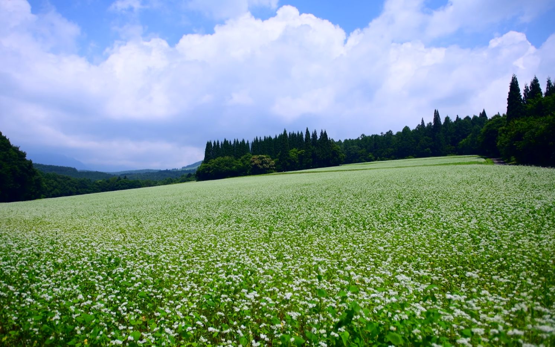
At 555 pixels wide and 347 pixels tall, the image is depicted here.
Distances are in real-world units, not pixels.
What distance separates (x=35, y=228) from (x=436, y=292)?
2423 centimetres

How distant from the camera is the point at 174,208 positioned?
26.0 m

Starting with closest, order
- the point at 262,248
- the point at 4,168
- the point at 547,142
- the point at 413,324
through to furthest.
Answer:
the point at 413,324, the point at 262,248, the point at 547,142, the point at 4,168

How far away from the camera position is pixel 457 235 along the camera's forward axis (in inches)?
434

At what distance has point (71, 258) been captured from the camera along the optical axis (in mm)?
10727

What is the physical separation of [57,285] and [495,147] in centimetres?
9482

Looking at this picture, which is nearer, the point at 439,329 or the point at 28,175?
the point at 439,329

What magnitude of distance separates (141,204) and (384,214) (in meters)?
26.4

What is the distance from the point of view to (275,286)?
7555 millimetres

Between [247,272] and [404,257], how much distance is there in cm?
538

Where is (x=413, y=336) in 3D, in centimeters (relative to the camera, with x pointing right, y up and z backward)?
(223, -267, -434)

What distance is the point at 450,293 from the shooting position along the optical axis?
6621 mm

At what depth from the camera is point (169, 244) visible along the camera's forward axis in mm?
12609

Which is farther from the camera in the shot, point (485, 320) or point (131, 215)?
point (131, 215)

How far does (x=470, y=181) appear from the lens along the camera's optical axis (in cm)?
2591

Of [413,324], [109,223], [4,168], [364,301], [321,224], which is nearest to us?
[413,324]

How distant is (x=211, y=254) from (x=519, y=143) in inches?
2197

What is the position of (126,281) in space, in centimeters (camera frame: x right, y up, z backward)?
(-441, -316, -776)

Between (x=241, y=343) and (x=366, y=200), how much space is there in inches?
719

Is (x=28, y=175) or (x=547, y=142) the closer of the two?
(x=547, y=142)

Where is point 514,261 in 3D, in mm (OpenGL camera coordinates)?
(7076, -2635, -7945)

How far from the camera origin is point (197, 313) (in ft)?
19.3

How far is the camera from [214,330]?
16.4ft
